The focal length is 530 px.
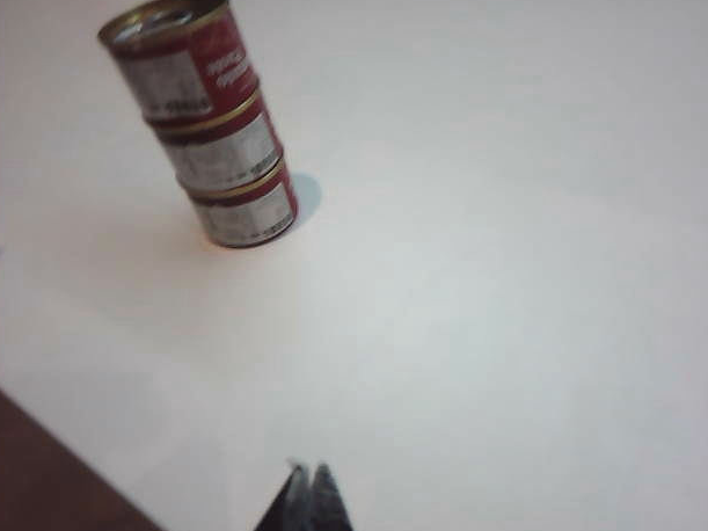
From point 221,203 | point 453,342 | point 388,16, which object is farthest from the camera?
point 388,16

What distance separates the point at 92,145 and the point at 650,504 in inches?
14.85

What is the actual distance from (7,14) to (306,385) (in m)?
0.644

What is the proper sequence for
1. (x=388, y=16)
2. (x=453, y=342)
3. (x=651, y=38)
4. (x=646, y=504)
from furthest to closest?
(x=388, y=16)
(x=651, y=38)
(x=453, y=342)
(x=646, y=504)

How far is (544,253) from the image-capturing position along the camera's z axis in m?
0.242

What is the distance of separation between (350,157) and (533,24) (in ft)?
0.665

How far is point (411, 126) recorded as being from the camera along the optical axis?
1.086 feet

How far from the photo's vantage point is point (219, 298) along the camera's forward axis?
0.250 m

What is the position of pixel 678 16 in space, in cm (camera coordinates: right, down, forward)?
(23.7, -18.1, 38.1)

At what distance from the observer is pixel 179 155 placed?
23.4 cm

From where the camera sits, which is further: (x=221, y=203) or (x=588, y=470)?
(x=221, y=203)

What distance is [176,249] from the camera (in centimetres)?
27.9

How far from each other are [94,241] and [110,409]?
115mm

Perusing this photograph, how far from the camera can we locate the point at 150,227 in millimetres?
296

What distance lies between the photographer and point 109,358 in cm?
23.4

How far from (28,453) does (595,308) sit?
23.3 cm

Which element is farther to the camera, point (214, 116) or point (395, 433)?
point (214, 116)

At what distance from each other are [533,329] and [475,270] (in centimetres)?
4.0

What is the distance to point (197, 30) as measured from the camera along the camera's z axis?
199 mm

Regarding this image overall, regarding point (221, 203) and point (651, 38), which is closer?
point (221, 203)

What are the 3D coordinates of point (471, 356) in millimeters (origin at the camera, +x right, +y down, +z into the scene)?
(47, 36, 209)

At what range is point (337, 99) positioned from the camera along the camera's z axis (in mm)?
368

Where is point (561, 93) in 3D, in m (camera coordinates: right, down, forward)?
(0.131, -0.109, 0.333)
